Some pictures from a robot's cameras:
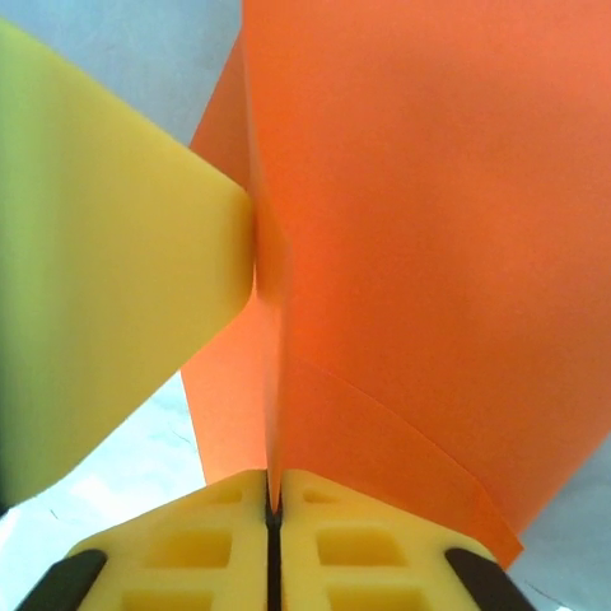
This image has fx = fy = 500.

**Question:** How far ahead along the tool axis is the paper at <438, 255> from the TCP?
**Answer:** 1.4 cm

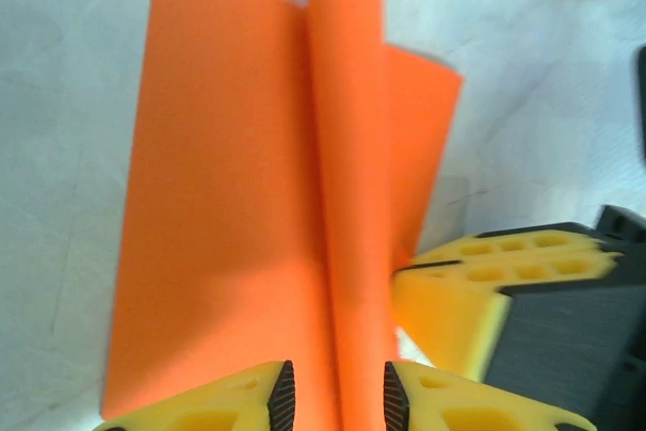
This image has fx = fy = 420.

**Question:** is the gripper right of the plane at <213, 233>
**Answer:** Yes

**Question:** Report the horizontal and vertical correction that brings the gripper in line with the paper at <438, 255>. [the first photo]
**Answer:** Right 2.8 cm and up 4.2 cm

